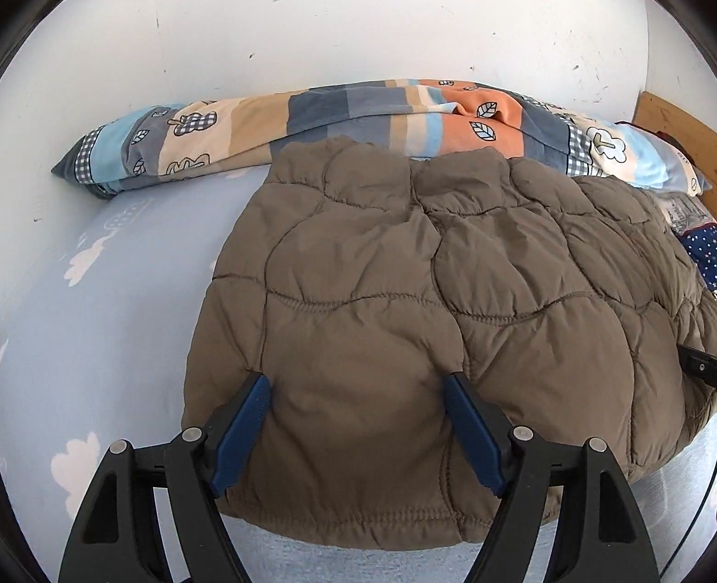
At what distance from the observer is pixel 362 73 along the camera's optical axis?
0.712 meters

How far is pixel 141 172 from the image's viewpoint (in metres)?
0.427

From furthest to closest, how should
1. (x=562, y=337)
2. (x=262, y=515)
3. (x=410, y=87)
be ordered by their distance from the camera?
(x=410, y=87), (x=562, y=337), (x=262, y=515)

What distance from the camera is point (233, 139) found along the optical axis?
446 millimetres

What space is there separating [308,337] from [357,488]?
0.069 m

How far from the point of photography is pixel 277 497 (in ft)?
0.296

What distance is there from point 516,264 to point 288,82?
957 millimetres

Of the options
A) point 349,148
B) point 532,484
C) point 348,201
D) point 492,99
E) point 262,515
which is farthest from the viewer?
point 492,99

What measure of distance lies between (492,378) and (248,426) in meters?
0.100

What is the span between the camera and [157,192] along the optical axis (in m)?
0.477

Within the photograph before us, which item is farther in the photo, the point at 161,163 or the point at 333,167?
the point at 161,163

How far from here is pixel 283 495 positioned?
0.297 feet

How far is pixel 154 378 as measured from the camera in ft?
0.627

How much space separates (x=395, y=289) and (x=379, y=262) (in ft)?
0.065

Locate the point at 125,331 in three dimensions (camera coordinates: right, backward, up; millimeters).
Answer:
(-251, -226, -40)

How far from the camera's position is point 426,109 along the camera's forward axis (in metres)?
0.435

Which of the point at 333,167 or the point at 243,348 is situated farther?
the point at 333,167

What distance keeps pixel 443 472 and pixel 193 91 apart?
3.914 ft

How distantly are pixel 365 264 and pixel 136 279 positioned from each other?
1.058ft

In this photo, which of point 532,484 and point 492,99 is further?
point 492,99

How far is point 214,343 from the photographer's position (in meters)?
0.123

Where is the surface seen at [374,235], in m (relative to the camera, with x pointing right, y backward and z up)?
(0.009, -0.163, 0.032)

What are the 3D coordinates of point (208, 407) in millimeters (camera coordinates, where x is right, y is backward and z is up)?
(-66, -105, -51)
